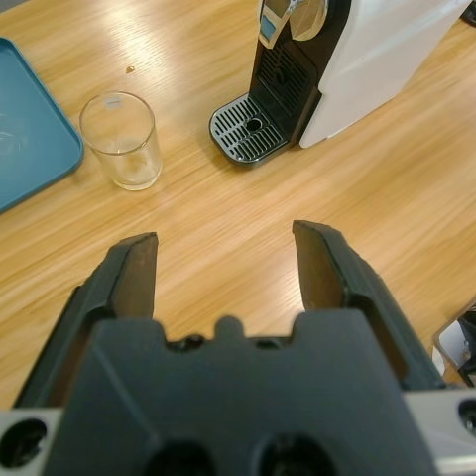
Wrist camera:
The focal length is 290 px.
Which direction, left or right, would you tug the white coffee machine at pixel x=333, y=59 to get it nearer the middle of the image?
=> left
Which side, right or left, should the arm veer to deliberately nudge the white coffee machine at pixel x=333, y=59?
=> right
